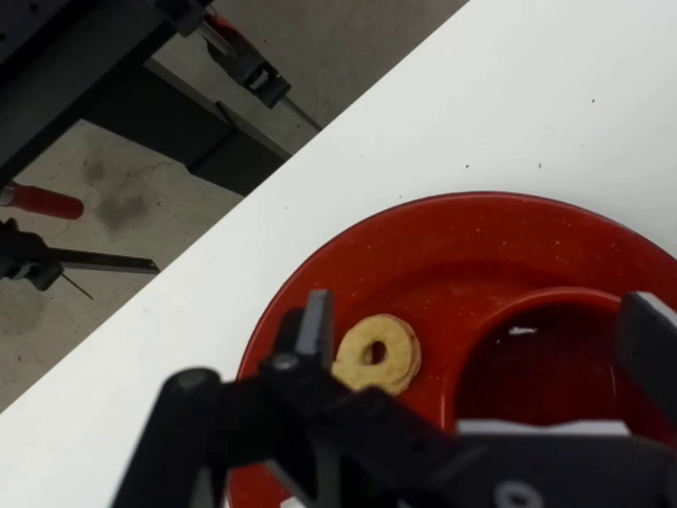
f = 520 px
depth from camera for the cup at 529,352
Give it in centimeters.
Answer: 25.0
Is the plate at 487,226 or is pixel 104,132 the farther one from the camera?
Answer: pixel 104,132
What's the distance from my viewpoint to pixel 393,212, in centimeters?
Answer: 26.0
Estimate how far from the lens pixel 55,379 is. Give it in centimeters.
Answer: 33.0
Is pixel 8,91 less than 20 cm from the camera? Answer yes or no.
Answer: No
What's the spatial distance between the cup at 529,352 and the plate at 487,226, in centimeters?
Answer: 6.6
